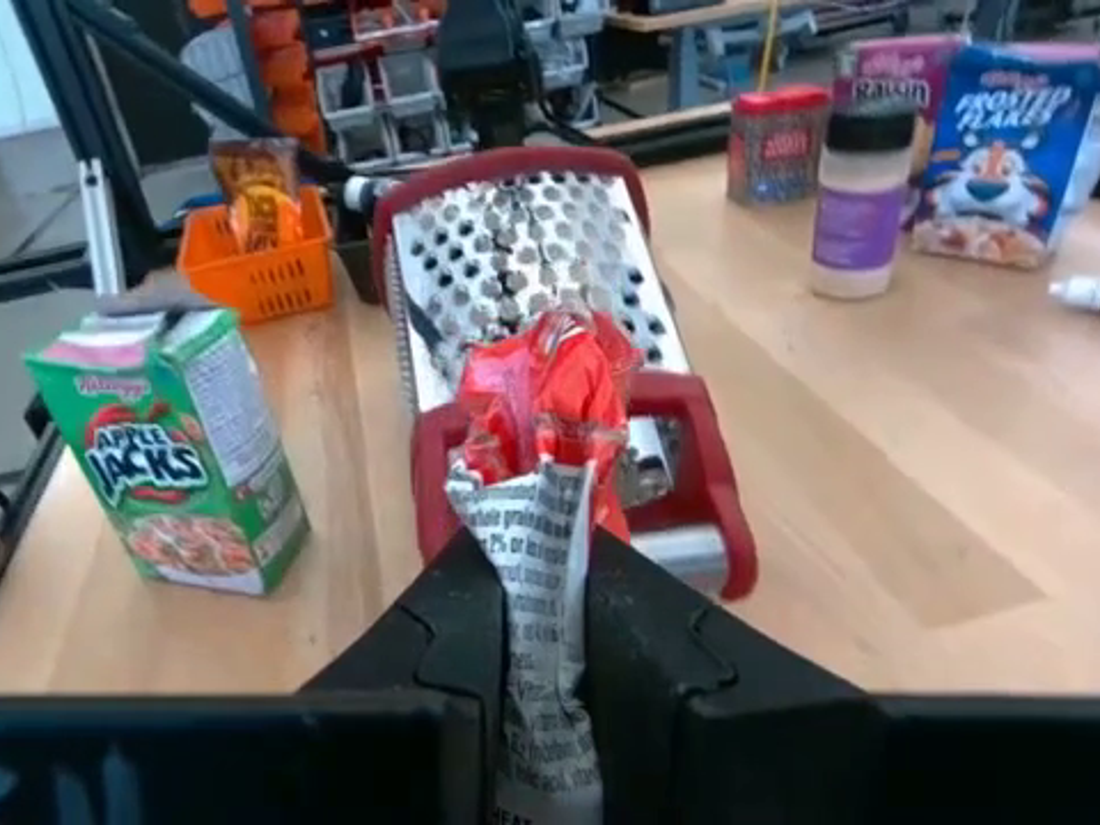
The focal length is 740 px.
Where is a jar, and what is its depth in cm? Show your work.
Pixel: (871, 127)
Edge pixels: (848, 299), (872, 101)
Size in the image = sqrt((872 - 848)^2 + (299 - 101)^2) = 199 px
True size ≈ 11.6 cm
Distance = focal length * true size / size in the image = 740 * 11.6 / 199 = 43.1 cm
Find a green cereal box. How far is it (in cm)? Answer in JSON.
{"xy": [143, 376], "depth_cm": 27.1}
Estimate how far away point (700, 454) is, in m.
0.252
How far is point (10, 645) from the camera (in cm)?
32.5
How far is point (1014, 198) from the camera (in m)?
0.450
